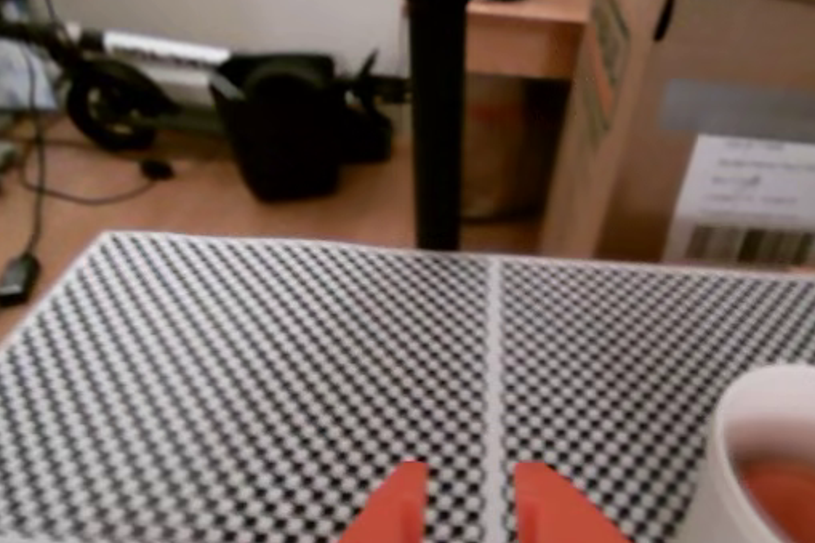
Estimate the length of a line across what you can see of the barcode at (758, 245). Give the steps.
Real span ≈ 12.2 cm
Endpoints: (689, 242), (811, 248)
Apparent span = √((811 - 689)² + (248 - 242)²) = 122 px
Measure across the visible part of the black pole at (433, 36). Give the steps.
Real span ≈ 3.0 cm
Endpoints: (410, 36), (465, 36)
Apparent span = 465 - 410 = 55 px
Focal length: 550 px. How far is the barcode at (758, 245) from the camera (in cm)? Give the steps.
Distance from the camera = focal length × real span / apparent span = 550 × 12.2 / 122 = 55.0 cm
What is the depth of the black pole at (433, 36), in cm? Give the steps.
Distance from the camera = focal length × real span / apparent span = 550 × 3.0 / 55 = 30.0 cm
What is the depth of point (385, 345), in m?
0.33
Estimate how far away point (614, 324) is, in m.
0.36
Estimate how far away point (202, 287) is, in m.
0.34
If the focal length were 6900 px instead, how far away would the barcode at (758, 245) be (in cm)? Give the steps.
Distance from the camera = focal length × real span / apparent span = 6900 × 12.2 / 122 = 690.0 cm
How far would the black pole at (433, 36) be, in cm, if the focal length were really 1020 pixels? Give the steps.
Distance from the camera = focal length × real span / apparent span = 1020 × 3.0 / 55 = 55.6 cm
